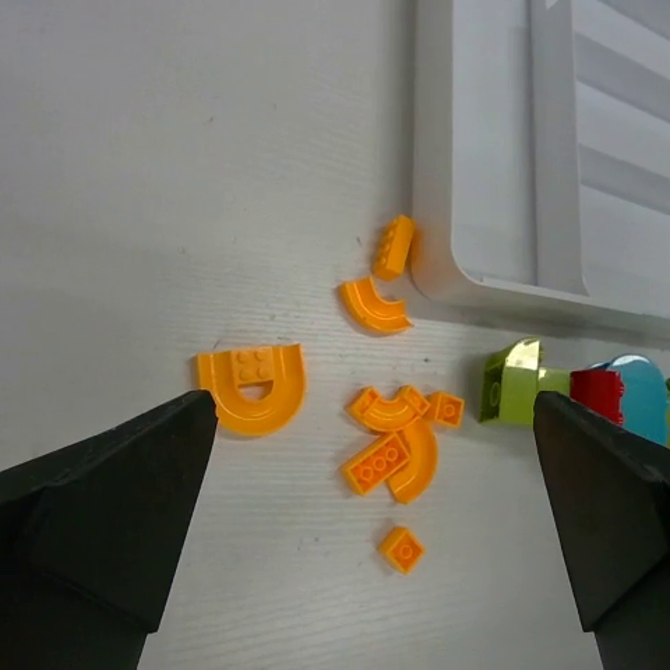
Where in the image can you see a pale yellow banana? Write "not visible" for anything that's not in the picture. not visible
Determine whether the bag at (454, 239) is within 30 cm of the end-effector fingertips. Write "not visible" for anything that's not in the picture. not visible
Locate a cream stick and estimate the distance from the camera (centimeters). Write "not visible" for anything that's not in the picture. not visible
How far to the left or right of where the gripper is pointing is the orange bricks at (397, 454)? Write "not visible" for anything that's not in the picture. right: 0.4 cm
